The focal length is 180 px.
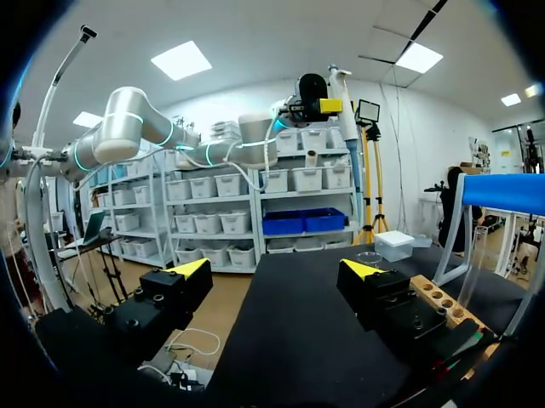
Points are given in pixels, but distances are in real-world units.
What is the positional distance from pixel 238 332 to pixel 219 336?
1090 mm

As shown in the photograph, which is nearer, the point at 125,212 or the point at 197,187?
the point at 197,187

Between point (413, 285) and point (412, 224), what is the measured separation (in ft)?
9.076

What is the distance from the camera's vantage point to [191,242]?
91.89 inches

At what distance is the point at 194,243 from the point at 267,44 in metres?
2.734

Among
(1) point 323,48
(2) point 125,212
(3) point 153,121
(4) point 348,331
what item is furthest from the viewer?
(2) point 125,212

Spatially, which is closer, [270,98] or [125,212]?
[270,98]

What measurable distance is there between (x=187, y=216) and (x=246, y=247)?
0.818 meters

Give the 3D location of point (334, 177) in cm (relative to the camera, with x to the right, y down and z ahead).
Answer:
(59.1, -22.0, 176.0)

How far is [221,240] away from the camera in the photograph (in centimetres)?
226.1

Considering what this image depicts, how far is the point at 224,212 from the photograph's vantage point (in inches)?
79.49

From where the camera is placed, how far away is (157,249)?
2.383 metres

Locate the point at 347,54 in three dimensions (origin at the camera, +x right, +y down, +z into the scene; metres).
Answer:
(0.884, -1.799, 1.572)

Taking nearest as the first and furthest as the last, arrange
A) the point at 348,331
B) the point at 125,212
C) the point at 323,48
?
the point at 348,331, the point at 323,48, the point at 125,212

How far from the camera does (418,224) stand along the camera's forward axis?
2190mm

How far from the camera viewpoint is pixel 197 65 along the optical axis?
1572 millimetres

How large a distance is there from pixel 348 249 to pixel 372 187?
1905mm

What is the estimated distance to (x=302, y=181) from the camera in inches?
68.67

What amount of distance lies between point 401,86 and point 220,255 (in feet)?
12.388

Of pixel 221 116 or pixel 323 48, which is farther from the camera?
pixel 221 116

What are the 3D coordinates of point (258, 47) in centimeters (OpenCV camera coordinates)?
(-20.0, -171.5, 148.6)

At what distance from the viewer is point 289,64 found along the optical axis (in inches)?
73.57

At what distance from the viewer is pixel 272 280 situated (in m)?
0.486
